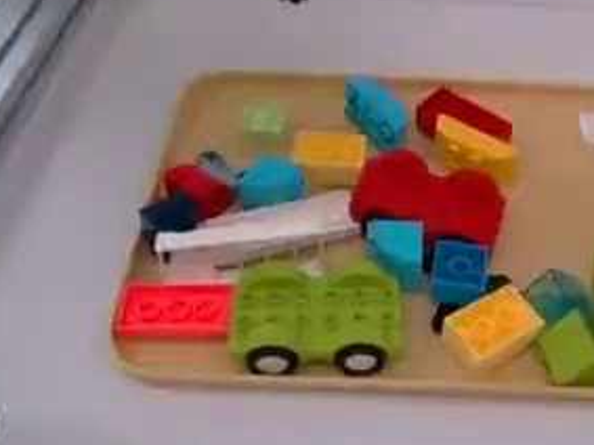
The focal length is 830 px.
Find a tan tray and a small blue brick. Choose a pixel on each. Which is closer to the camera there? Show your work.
Tan tray: pixel (576, 196), depth ≈ 57.1 cm
Small blue brick: pixel (458, 278), depth ≈ 48.4 cm
Comparison: 48.4 < 57.1
Closer: small blue brick
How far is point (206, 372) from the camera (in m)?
0.459
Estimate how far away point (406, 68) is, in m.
0.682
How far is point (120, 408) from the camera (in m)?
0.444
